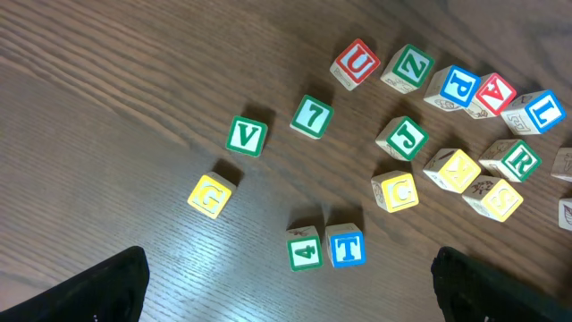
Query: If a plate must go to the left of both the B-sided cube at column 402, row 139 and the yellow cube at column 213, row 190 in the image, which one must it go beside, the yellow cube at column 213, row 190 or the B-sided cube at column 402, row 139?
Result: the yellow cube
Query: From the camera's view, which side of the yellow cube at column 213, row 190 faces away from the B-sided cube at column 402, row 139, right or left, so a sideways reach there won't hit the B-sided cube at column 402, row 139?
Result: left
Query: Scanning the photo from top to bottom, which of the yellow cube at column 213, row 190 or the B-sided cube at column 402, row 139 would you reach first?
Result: the B-sided cube
